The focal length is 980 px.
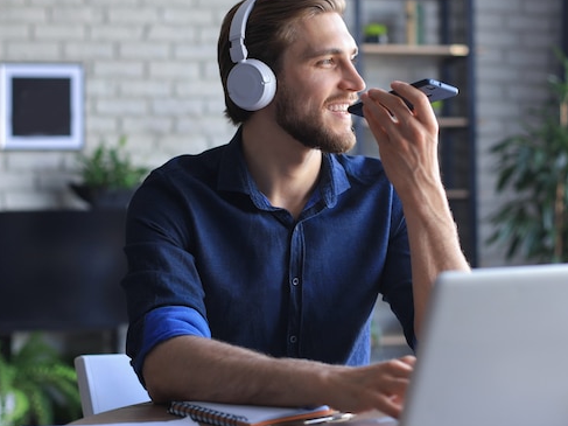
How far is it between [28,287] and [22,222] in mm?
287

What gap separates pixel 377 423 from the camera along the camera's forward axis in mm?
1130

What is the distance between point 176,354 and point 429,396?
516mm

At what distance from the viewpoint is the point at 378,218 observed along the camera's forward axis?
1.77 meters

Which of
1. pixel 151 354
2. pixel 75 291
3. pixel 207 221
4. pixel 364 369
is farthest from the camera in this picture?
pixel 75 291

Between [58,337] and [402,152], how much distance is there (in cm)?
337

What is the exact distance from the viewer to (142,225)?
159cm

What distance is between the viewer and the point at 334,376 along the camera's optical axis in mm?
1136

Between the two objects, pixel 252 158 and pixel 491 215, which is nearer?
pixel 252 158

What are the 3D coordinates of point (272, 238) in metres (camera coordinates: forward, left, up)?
(1.67, 0.02, -0.04)

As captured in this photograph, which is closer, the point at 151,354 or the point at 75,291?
the point at 151,354

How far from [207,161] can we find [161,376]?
543 mm

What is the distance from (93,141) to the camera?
464 centimetres

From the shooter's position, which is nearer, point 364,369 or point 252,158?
point 364,369

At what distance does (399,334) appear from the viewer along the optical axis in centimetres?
486

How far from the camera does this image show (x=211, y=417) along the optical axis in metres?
1.18

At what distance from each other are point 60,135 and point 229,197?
10.0 ft

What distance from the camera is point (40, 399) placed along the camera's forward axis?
4047 mm

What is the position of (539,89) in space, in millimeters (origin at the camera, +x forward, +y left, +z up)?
(5087, -1326, 642)

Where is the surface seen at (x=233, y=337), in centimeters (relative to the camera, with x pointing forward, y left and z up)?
(164, 8, -21)

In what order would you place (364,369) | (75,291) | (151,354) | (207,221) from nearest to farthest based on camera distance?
1. (364,369)
2. (151,354)
3. (207,221)
4. (75,291)

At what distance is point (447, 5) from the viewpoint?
497 centimetres

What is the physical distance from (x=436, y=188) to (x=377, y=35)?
3228mm
